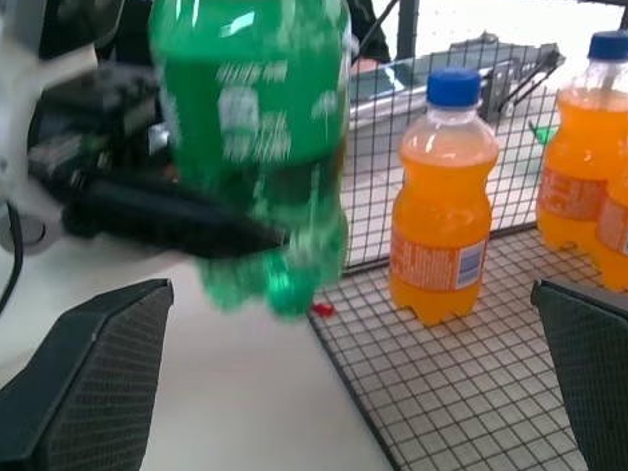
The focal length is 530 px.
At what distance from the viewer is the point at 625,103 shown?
34.7cm

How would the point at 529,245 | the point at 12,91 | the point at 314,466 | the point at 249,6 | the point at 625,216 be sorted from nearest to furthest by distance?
the point at 249,6 < the point at 12,91 < the point at 314,466 < the point at 625,216 < the point at 529,245

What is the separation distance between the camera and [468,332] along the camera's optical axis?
33.8 centimetres

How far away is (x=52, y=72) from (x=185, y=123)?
0.072 meters

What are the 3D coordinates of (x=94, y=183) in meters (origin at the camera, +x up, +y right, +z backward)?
(0.018, -0.075, -0.180)

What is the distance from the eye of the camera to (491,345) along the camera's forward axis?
12.89 inches

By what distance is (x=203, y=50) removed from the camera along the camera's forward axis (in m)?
0.154

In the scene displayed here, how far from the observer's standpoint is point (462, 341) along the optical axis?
33.1 cm

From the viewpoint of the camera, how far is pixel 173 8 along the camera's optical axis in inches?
6.19

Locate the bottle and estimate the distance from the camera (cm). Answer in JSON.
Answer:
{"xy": [251, 117], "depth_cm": 16.2}

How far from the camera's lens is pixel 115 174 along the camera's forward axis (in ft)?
0.596

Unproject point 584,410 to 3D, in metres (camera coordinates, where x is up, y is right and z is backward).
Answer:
(-0.028, 0.043, -0.083)

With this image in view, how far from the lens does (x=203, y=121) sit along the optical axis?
16.4 cm

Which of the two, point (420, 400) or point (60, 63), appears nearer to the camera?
point (60, 63)

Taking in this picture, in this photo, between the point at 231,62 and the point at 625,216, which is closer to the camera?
the point at 231,62

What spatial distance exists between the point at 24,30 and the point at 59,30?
0.012 meters

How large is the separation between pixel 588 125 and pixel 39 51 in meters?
0.333
